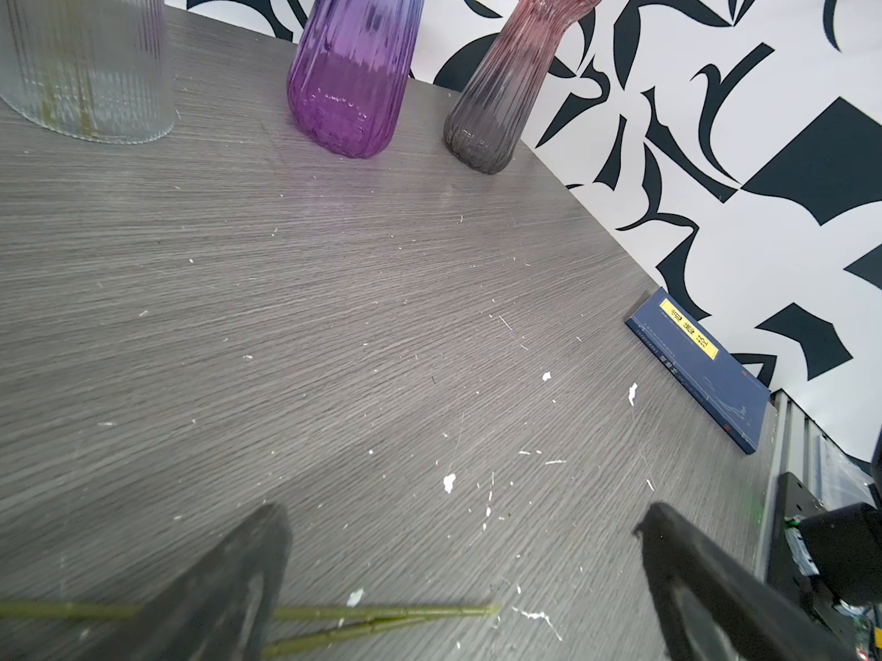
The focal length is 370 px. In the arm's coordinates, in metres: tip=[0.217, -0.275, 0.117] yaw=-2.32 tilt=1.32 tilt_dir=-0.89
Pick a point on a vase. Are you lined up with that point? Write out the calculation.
Vase: at (349, 70)
Spot straight below the gripper: (340, 613)
Gap right in the image ≈ -0.095 m, ignoring height (the point only appears right of the landing spot because of the viewpoint)
Gap up in the image ≈ 0.356 m
Image right, in the arm's axes = (cos(yaw), sin(yaw)) = (cos(-2.32), sin(-2.32)) = (-0.681, -0.732)
Image up, in the arm's axes = (-sin(yaw), cos(yaw)) = (0.732, -0.681)
Move = gap right × image right + gap up × image up = -0.095 × (-0.681, -0.732) + 0.356 × (0.732, -0.681) = (0.325, -0.173) m
Target = tip + move = (0.217, -0.275) + (0.325, -0.173) = (0.542, -0.448) m
Length of the move = √(0.325² + (-0.173)²) = 0.368 m
Lined up (within 0.02 m)? 0.368 ≥ 0.02, so no
